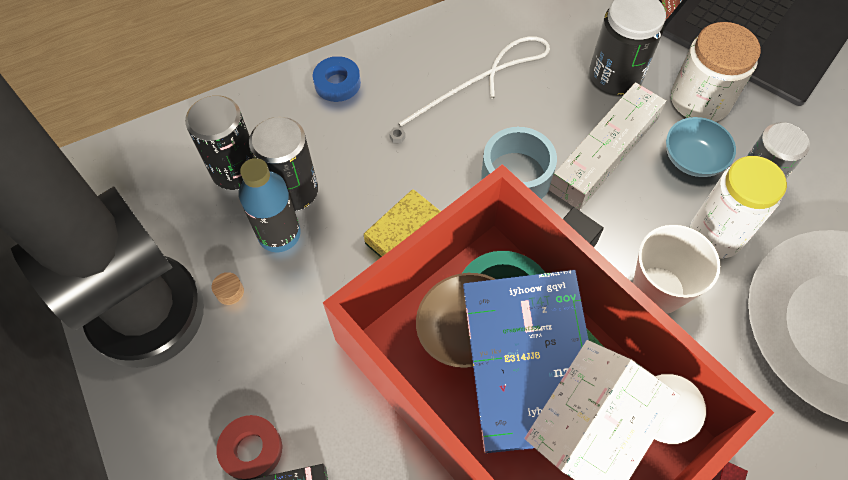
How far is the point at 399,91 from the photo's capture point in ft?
3.42

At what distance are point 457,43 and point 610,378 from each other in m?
0.61

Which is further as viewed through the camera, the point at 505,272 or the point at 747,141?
the point at 747,141

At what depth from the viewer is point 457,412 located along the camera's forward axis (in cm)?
83.1

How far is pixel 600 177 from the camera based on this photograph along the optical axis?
3.042 feet

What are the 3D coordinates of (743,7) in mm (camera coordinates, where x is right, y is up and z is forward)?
(477, 347, 1095)

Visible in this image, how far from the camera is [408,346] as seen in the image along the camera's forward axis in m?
0.87

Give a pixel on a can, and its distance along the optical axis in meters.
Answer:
(286, 157), 0.849 meters

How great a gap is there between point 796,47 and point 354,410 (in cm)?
80.8

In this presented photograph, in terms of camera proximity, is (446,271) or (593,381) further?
(446,271)

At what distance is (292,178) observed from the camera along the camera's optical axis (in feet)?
2.90

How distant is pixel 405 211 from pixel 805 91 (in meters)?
0.59

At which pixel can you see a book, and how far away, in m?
[521,349], 0.756 m

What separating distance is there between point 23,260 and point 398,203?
42.4cm

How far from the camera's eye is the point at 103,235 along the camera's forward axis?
0.68 meters

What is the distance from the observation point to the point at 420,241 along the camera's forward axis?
802mm

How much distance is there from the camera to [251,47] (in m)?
1.93

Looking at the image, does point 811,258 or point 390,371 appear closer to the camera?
point 390,371

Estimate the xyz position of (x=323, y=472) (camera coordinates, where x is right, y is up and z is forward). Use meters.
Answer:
(-0.107, -0.247, 0.779)
